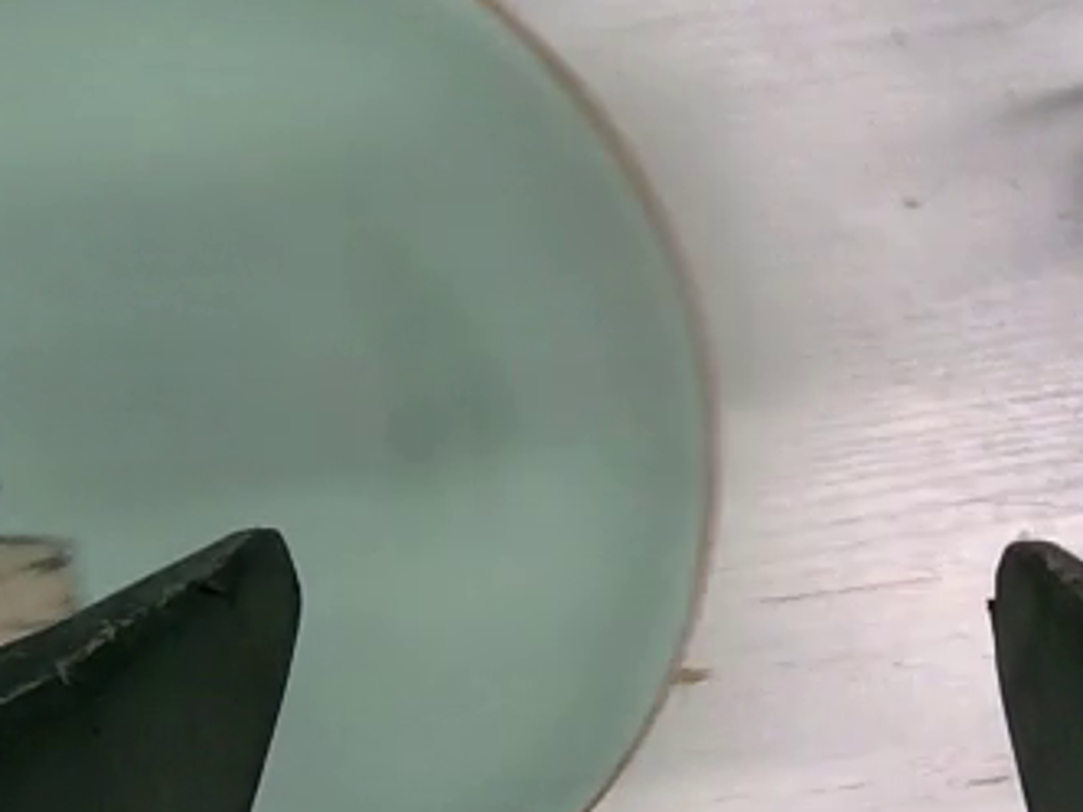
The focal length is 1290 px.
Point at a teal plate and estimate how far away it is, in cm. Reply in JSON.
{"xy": [138, 164], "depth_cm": 23.0}
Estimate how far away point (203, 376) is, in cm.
24.0
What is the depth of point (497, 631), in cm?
25.3
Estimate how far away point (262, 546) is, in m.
0.144
